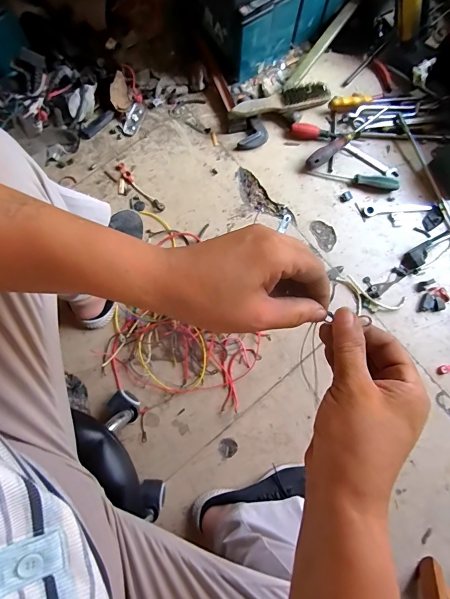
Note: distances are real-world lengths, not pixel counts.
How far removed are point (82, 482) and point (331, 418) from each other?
1.015 ft

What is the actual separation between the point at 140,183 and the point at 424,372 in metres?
0.710

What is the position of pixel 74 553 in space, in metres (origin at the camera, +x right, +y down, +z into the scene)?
(-0.089, 0.151, 0.208)

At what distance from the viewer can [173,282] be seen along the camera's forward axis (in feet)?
0.739

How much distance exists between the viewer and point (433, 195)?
780 millimetres

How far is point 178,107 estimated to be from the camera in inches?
31.26

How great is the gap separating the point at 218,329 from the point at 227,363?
47.2cm

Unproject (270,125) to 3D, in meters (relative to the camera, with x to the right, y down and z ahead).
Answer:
(0.104, -0.397, 0.800)

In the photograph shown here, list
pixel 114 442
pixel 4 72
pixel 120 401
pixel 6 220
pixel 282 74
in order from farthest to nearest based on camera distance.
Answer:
pixel 282 74 → pixel 4 72 → pixel 120 401 → pixel 114 442 → pixel 6 220

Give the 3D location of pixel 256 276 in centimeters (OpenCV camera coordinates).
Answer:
(2.0, -1.5, 22.1)

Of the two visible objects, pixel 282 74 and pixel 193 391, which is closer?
pixel 193 391

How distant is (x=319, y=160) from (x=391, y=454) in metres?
0.680

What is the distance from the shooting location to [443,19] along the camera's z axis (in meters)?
0.833

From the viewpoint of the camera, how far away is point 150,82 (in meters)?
0.791

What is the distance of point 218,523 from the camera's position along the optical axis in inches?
22.15

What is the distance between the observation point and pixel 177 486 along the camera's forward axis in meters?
0.662

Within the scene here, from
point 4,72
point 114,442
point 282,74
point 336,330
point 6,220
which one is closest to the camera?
point 6,220

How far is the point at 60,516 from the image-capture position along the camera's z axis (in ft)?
0.683

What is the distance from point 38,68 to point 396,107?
0.764m

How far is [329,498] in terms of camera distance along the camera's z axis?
20.6 centimetres

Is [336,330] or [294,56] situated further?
[294,56]

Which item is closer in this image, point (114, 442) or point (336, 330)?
point (336, 330)

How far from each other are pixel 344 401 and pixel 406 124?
802 mm
